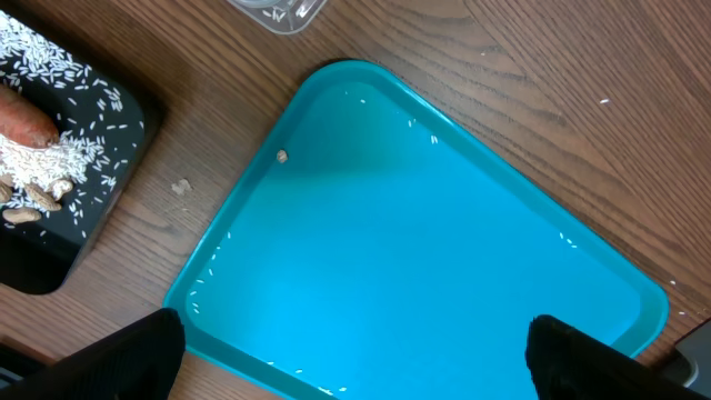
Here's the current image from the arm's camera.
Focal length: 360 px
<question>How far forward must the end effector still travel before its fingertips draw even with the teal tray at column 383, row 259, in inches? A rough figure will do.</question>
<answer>8 inches.</answer>
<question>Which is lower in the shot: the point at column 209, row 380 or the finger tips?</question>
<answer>The point at column 209, row 380.</answer>
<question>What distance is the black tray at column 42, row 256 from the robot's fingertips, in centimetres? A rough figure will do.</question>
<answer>33 centimetres.</answer>
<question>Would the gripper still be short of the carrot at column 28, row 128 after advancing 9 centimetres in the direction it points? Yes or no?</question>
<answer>Yes.</answer>
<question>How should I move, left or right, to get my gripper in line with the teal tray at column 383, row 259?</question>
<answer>Right.</answer>
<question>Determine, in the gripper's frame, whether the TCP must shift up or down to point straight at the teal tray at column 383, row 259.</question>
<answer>Down.</answer>
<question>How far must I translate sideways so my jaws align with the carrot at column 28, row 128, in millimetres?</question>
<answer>Left 232 millimetres.</answer>
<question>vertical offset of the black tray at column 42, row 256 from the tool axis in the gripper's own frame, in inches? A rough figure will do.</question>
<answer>Down 4 inches.</answer>
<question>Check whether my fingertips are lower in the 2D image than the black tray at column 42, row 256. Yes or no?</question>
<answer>Yes.</answer>
